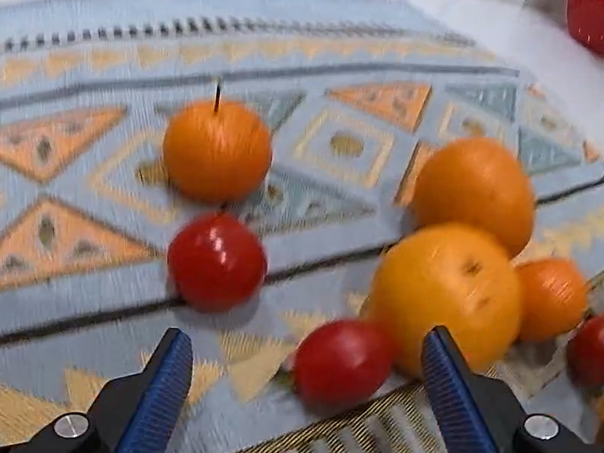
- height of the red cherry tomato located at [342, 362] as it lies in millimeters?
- I'd say 24mm.
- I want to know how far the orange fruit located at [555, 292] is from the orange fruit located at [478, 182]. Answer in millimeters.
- Around 54mm, point to point.
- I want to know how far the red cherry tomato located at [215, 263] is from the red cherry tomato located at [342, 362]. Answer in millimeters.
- They're about 50mm apart.
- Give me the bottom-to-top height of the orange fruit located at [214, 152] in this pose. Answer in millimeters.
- It stands 33mm high.
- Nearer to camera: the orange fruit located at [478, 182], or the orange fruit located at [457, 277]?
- The closer one is the orange fruit located at [457, 277].
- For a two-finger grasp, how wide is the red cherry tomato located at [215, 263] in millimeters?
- About 31mm across.
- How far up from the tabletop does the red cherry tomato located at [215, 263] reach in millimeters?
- It's 27mm tall.
